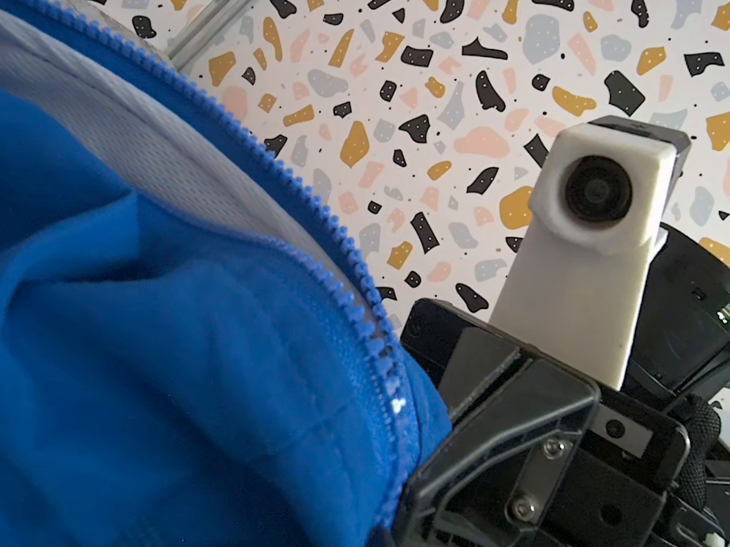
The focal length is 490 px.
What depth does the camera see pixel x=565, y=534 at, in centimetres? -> 16.7 centimetres
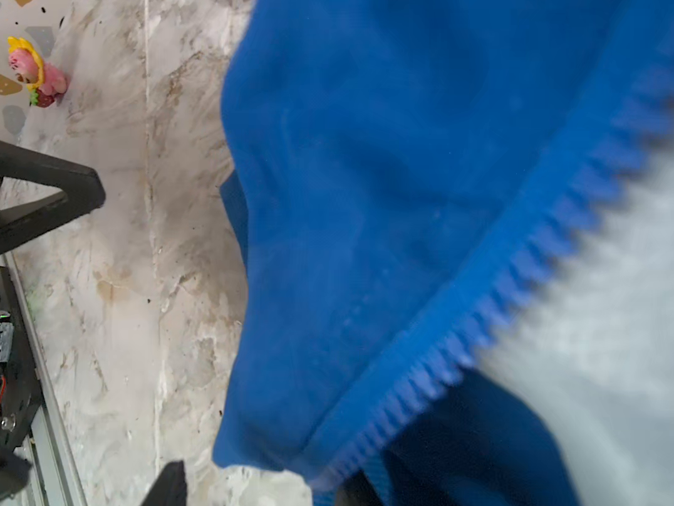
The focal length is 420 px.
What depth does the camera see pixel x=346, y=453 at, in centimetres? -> 7.8 centimetres
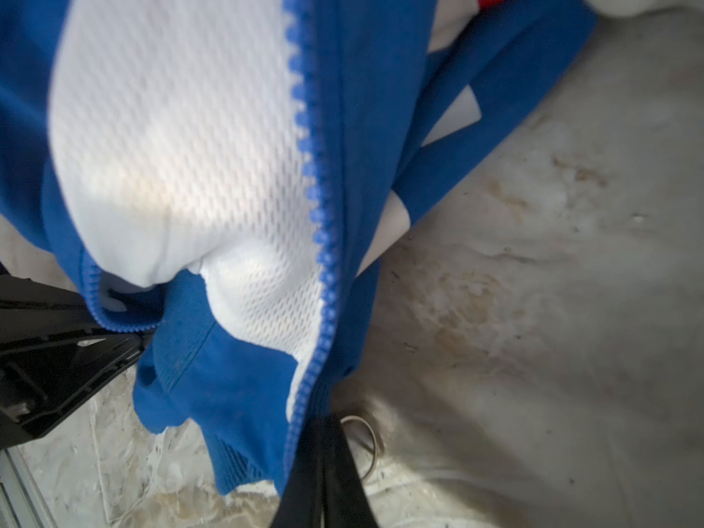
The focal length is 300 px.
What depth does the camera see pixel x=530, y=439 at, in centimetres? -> 10.0 centimetres
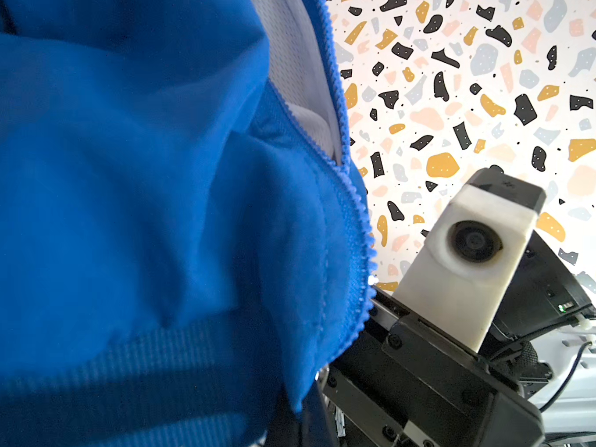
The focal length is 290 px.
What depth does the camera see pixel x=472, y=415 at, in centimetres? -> 13.2 centimetres
